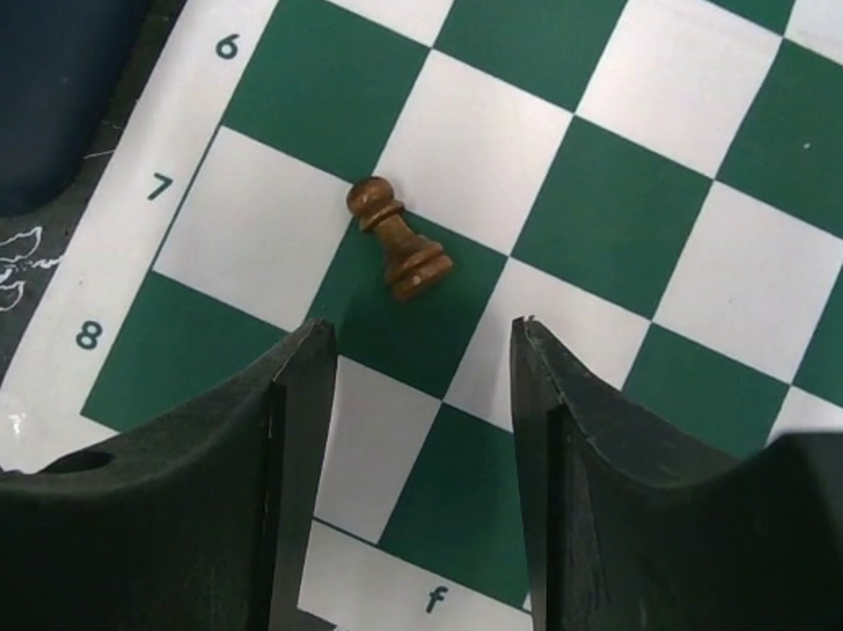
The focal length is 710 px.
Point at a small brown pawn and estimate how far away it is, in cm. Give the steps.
Location: (416, 260)
Endpoints: (368, 178), (427, 287)
Size in pixels = sqrt((427 - 368)**2 + (287 - 178)**2) = 124 px
True size ~ 2.8 cm
Depth = focal length * true size / size in pixels = 710 * 2.8 / 124 = 16.0 cm
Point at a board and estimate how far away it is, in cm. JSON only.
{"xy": [729, 80], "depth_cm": 16.8}
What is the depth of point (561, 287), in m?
0.166
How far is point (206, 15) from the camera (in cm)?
16.5
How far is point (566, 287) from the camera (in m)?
0.166
